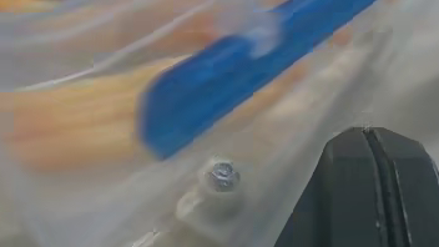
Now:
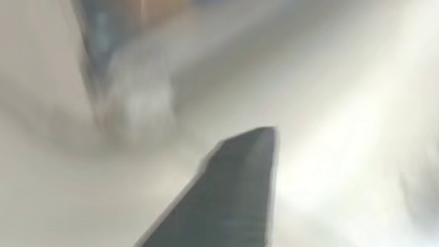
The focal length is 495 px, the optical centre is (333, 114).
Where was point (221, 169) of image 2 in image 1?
on the gripper
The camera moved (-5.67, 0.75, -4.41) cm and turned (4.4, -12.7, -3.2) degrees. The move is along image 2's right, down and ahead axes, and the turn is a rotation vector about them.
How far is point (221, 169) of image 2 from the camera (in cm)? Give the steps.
Match in image 1: it moves with the camera, so can't triangulate
Depth ~ 7.7 cm
